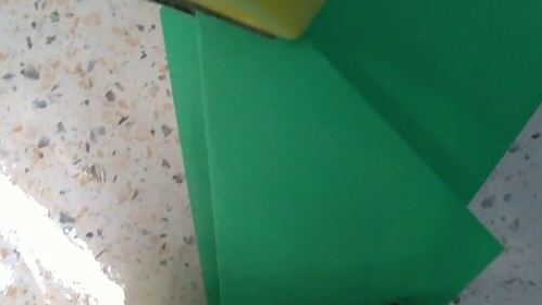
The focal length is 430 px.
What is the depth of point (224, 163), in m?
0.106
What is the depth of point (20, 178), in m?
0.106
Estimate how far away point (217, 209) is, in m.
0.106
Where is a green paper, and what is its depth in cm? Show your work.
Location: (332, 222)
Edges: (196, 226), (444, 184)
Size in pixels = √((444 − 196)² + (226 − 184)²) = 252 px
True size ≈ 6.3 cm
Depth = focal length × true size ÷ size in pixels = 430 × 6.3 ÷ 252 = 10.8 cm
